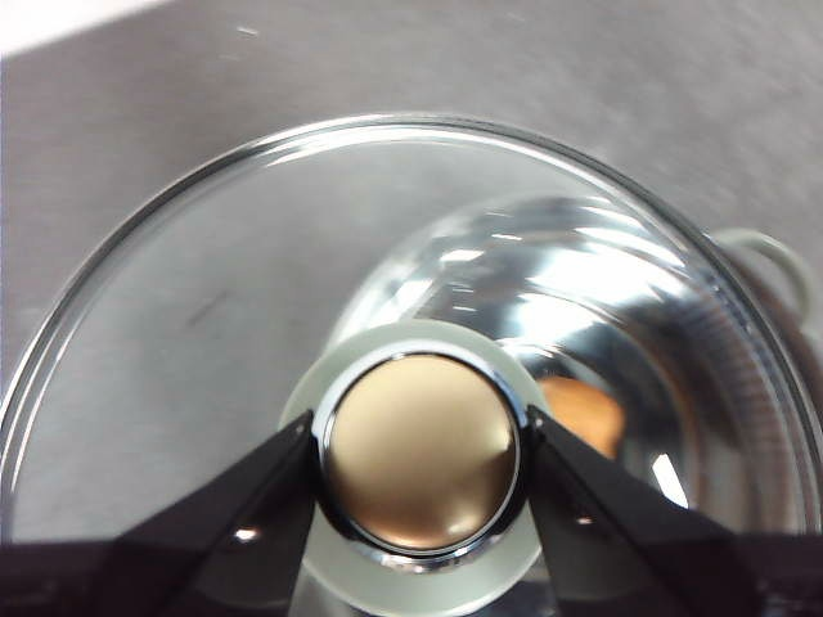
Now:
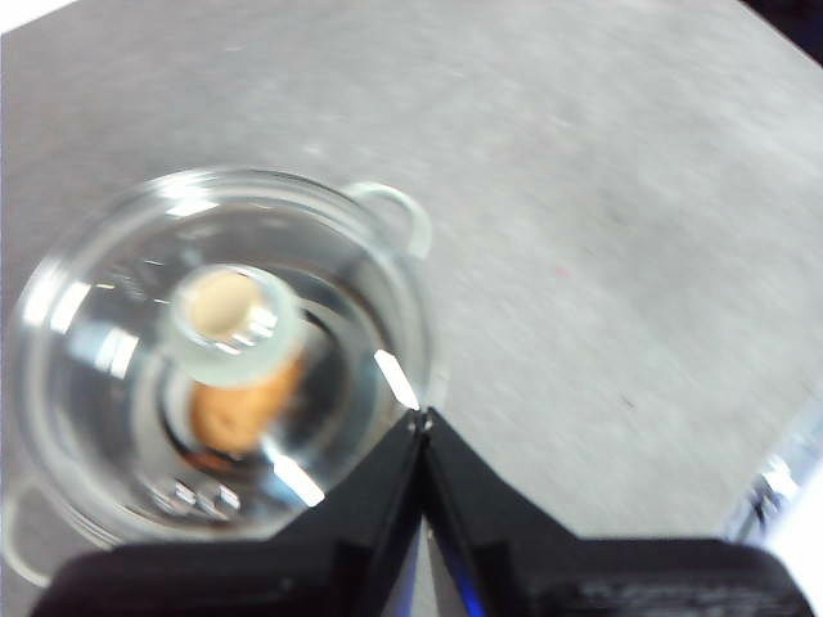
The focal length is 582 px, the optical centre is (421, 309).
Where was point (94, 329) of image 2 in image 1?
hidden
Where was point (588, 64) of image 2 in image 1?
out of view
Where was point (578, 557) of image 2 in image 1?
on the gripper
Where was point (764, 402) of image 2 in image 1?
out of view
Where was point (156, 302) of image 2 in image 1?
hidden
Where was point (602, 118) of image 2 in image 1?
out of view
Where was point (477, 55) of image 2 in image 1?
[804, 67]
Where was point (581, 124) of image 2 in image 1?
out of view
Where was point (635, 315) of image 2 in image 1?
out of view
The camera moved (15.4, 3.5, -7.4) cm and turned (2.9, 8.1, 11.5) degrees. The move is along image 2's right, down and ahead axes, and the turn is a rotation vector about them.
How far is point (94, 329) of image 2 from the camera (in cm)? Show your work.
Same point in image 1: hidden, so can't triangulate
Estimated depth ≈ 35.6 cm
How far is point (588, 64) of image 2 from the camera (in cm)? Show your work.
Same point in image 1: out of view, so can't triangulate
Estimated depth ≈ 66.1 cm
